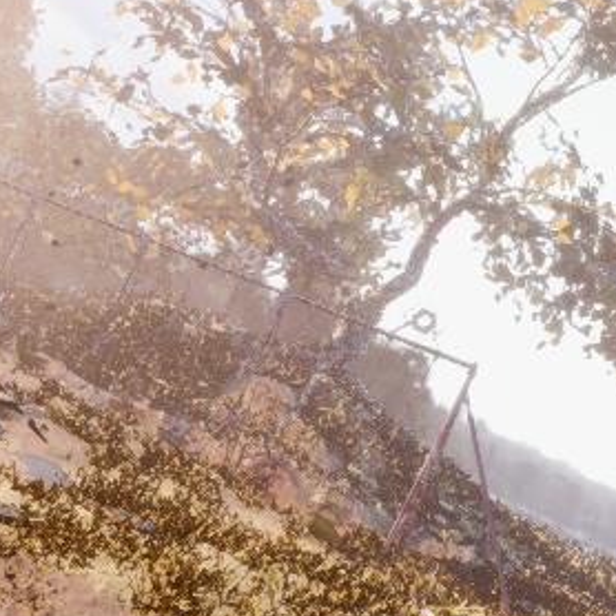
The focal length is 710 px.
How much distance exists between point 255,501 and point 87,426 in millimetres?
5409

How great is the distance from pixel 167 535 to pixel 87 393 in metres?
15.2

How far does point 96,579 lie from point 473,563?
2371 cm

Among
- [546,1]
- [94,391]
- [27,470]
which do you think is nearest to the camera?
[27,470]

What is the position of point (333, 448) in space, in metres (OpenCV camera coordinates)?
(0.73, 5.66, 29.66)

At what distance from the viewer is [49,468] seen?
42.9 ft

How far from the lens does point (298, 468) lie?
2730cm

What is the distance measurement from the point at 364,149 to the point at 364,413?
13.1 m

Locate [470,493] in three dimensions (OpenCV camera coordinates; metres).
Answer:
(6.64, 8.04, 33.47)

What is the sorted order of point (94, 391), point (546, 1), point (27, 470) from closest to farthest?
point (27, 470) < point (94, 391) < point (546, 1)

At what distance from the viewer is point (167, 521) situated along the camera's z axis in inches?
463

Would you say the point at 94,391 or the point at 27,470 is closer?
the point at 27,470

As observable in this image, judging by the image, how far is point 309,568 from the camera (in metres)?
12.9

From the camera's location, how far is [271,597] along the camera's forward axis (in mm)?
10110

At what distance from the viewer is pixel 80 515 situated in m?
10.4

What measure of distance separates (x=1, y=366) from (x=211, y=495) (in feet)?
29.8

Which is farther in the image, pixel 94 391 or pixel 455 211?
pixel 455 211

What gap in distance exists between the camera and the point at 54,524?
29.3 ft

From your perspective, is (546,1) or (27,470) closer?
(27,470)

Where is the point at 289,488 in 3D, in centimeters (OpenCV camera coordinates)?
(-90, 646, 2604)

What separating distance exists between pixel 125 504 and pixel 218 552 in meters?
3.41

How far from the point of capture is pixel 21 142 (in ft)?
225

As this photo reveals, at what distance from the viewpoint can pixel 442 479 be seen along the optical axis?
3331cm
